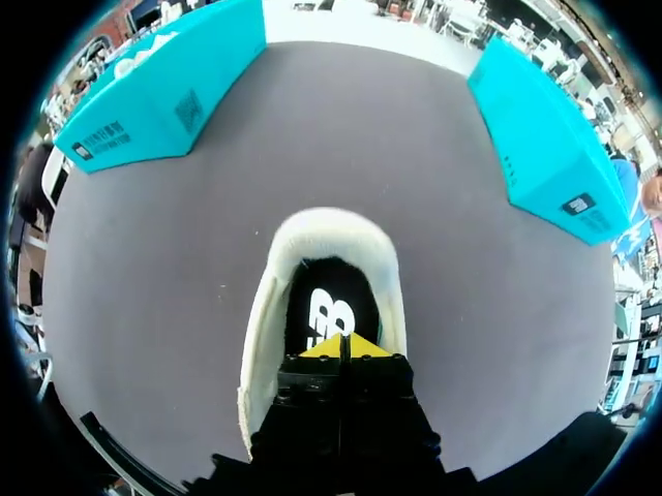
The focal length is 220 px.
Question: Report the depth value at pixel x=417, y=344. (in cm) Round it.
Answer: 17

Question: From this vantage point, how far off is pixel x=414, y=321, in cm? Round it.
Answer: 18

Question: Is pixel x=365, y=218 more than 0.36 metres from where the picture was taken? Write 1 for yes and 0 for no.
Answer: 0

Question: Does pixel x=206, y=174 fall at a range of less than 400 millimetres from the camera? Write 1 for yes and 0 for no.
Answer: 1

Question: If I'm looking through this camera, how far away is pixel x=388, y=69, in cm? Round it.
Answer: 26

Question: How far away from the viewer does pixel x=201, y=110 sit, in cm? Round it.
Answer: 18

